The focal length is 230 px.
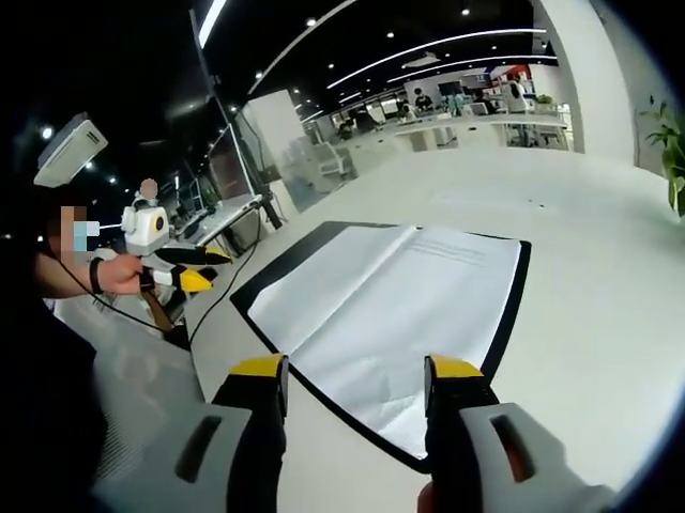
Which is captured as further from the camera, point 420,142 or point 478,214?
point 420,142

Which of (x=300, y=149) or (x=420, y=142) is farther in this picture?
(x=300, y=149)

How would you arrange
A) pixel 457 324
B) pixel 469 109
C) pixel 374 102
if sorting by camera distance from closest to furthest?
pixel 457 324
pixel 469 109
pixel 374 102

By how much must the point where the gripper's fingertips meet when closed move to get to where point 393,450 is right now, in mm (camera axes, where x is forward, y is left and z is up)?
(8, -30, -92)

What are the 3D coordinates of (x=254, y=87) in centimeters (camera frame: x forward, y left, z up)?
(310.0, 187.0, 337.6)

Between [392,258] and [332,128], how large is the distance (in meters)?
5.09

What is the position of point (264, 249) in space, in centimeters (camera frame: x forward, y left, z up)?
(60.9, 24.4, 3.4)

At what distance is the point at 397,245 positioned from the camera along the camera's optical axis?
363 millimetres

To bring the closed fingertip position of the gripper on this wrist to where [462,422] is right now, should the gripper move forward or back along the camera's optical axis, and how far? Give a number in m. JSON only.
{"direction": "back", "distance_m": 0.072}

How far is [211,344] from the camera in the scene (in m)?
0.33

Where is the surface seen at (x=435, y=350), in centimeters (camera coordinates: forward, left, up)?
(19.0, -7.8, -8.3)

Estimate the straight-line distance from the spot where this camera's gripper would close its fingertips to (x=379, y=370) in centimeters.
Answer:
8.3

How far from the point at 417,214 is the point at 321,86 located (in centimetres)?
529.3

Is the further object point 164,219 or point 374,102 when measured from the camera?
point 374,102

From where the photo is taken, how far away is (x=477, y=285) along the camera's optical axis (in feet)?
0.77

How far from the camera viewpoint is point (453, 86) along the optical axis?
11.275 feet

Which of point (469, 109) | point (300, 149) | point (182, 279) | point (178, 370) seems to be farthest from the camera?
point (300, 149)

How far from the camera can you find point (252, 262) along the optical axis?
565mm

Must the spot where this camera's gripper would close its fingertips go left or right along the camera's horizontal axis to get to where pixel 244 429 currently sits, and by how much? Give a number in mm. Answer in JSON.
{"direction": "left", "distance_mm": 35}

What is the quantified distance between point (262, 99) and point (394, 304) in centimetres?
503.6

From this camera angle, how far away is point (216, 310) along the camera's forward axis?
16.61 inches

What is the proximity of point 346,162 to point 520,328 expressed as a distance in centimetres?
333.2

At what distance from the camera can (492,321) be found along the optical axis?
0.19 meters

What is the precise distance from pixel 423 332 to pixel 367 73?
220.86 inches

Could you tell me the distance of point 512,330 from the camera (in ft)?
0.58

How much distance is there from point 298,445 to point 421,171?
0.79 metres

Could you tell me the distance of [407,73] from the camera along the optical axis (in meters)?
3.65
